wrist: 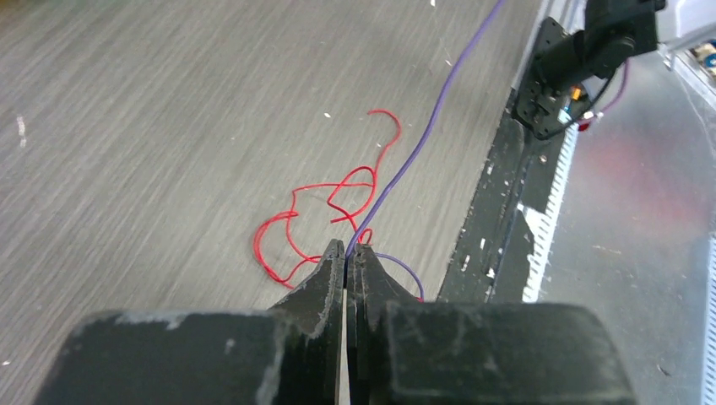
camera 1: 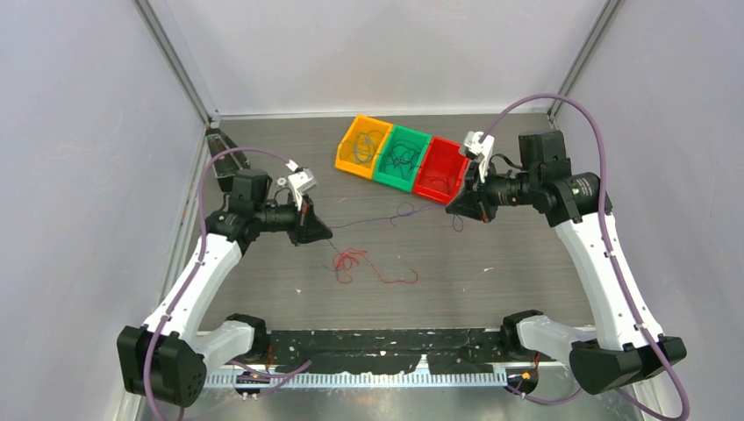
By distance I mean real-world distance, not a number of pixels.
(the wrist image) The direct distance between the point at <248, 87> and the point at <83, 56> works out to 129 mm.
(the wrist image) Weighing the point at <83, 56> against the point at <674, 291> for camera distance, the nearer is the point at <83, 56>.
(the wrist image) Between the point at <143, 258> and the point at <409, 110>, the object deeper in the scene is the point at <409, 110>.
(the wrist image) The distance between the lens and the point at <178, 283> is 285 mm.
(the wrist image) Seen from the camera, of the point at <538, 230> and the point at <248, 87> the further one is the point at <538, 230>.
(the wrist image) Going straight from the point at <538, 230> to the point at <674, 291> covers 284 mm.
